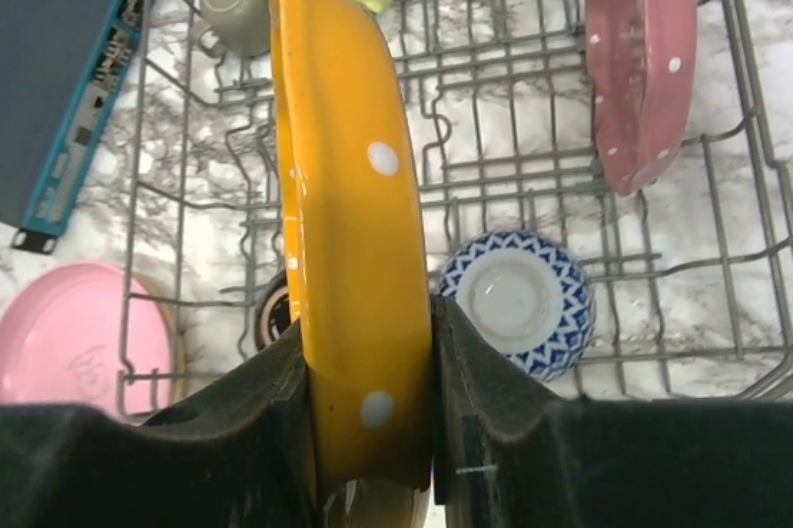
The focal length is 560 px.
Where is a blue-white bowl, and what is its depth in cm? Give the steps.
Position in the image: (517, 285)
Edge pixels: (471, 240), (583, 352)
Size in the image = sqrt((583 - 471)**2 + (352 - 240)**2) = 158 px
Real size ~ 10.6 cm
Depth = focal length * real size / size in the image = 560 * 10.6 / 158 = 37.6 cm
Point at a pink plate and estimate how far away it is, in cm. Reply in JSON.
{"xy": [647, 123], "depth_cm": 27.2}
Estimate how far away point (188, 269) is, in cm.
49.8
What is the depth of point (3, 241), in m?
0.555
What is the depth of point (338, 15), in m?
0.116
